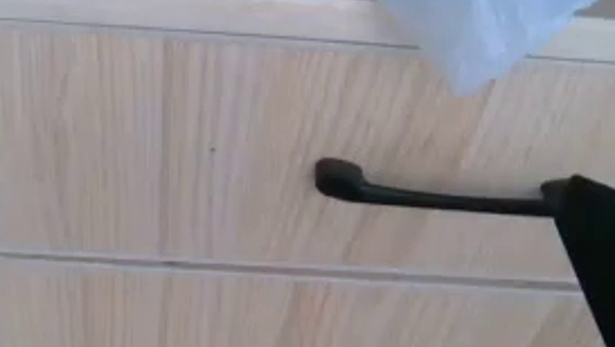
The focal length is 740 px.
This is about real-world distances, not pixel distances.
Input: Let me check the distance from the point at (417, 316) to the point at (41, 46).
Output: 25.7 cm.
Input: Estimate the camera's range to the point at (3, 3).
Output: 28.8 cm.
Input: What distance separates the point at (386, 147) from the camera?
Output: 35.5 cm.
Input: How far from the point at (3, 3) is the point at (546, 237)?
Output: 29.1 cm.
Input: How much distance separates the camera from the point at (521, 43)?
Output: 26.7 cm.
